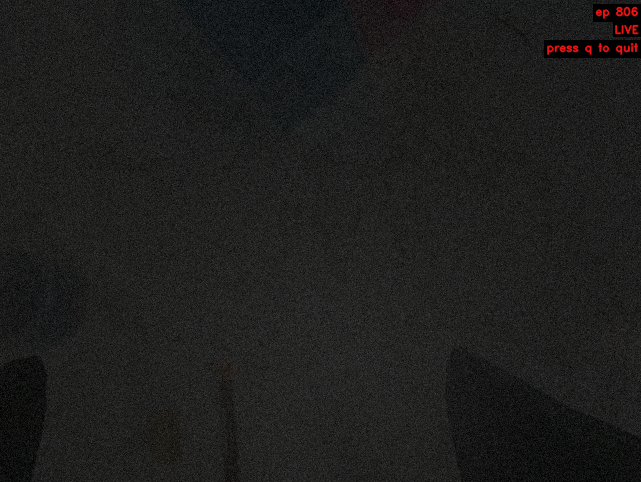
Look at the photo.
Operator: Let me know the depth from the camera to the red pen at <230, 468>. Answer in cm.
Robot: The camera is 42.7 cm from the red pen at <230, 468>.
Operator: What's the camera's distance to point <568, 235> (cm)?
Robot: About 44.2 cm.
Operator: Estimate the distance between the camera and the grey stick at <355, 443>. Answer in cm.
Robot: 41.3 cm or so.
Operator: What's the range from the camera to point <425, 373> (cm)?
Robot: I'd estimate 43.3 cm.
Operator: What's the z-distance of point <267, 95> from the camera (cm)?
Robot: I'd say 43.8 cm.
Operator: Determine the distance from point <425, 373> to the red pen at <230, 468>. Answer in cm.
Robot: I'd say 13.4 cm.
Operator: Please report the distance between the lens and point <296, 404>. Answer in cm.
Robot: I'd estimate 44.0 cm.
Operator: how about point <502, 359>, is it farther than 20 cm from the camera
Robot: yes
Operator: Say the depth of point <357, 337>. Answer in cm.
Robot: 44.5 cm from the camera.
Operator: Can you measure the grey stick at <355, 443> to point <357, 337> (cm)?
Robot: 6.7 cm or so.
